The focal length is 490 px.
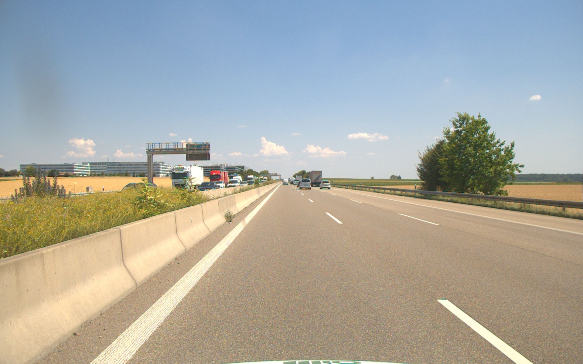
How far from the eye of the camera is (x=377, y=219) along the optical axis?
19.9 m

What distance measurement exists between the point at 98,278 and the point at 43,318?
147 cm

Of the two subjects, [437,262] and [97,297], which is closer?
[97,297]

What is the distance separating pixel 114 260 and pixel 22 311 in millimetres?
2270

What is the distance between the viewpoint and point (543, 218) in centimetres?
2187

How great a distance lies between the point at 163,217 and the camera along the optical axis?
928 centimetres

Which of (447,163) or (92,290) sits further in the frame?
(447,163)

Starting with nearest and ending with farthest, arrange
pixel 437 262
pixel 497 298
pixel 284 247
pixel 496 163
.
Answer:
pixel 497 298
pixel 437 262
pixel 284 247
pixel 496 163

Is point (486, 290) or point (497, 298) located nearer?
point (497, 298)

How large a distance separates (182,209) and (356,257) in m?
4.31

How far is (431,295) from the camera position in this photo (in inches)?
261

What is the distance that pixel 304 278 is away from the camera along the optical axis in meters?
7.71

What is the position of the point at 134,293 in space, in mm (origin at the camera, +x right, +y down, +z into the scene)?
(-2161, 1452, 6534)

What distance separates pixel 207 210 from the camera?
1451 cm

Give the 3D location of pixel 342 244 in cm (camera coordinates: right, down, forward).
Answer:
(112, 152, 1206)

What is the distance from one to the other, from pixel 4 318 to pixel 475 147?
42.8 m

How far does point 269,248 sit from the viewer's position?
11.0 m

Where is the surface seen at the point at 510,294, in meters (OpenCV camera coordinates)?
(2.97, 1.52, 6.79)

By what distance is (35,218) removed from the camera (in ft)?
21.7

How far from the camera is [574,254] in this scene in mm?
10710

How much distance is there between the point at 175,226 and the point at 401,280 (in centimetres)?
492

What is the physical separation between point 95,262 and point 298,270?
3.59m

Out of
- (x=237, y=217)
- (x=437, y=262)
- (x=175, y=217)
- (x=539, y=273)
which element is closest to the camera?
(x=539, y=273)
